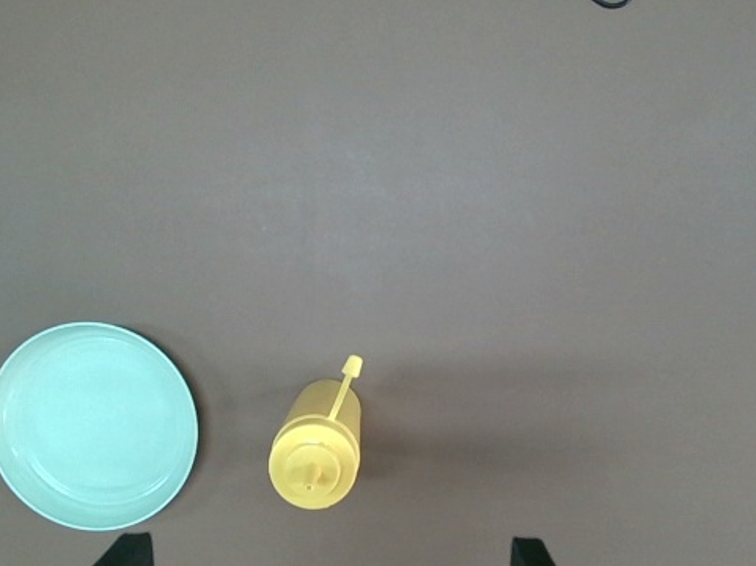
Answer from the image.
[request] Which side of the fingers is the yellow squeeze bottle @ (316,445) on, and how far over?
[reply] 0.028 metres to the left
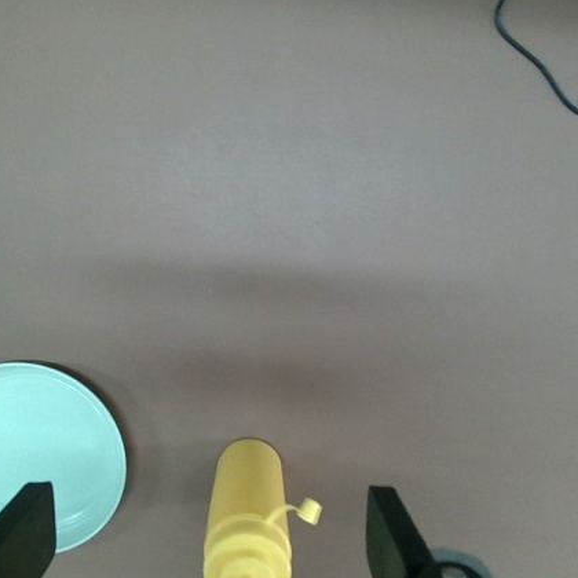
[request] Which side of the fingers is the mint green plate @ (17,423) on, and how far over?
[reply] 0.217 metres to the left
